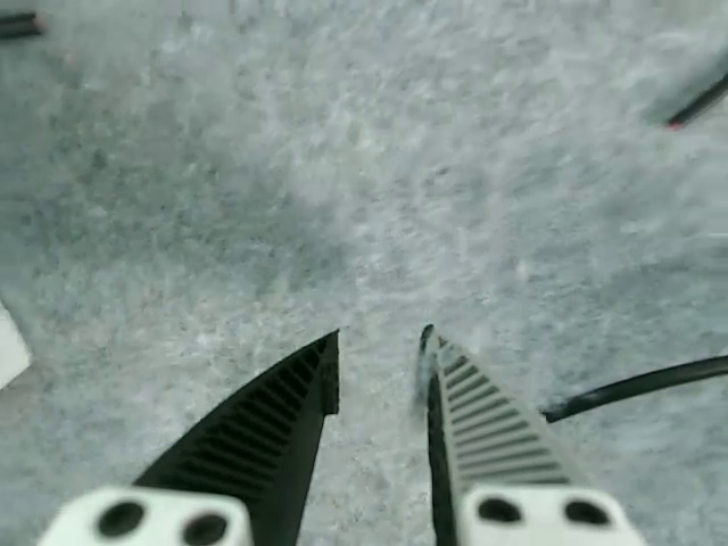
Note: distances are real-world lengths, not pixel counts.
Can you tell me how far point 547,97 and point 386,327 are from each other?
7.5 cm

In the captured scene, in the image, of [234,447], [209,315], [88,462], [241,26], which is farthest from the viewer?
[88,462]

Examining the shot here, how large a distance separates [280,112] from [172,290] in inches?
2.40

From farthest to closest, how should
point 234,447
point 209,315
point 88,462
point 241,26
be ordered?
point 88,462 > point 209,315 > point 241,26 > point 234,447

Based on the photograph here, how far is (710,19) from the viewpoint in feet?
0.392

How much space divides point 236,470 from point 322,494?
0.098m

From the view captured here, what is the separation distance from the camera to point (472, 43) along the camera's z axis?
0.124m

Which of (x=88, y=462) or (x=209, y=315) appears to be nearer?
(x=209, y=315)

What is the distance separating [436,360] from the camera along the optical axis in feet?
0.380

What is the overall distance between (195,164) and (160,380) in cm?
7.0

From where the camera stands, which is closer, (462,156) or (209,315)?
(462,156)

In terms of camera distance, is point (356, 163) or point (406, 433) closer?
point (356, 163)

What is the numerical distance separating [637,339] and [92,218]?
0.158 metres

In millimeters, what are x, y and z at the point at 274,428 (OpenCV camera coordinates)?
(-17, 29, 97)

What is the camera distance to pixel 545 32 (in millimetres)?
122

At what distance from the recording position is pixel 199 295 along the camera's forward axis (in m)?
0.151

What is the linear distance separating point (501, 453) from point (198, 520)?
4.8 centimetres

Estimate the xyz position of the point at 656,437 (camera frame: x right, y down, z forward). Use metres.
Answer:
(0.092, 0.051, 0.161)

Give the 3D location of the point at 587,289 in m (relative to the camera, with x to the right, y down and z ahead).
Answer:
(0.063, 0.004, 0.144)

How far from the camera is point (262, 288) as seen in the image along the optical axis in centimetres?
14.9

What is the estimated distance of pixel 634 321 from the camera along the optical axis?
5.78 inches

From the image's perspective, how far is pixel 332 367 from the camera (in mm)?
123

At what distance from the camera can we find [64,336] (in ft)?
0.519
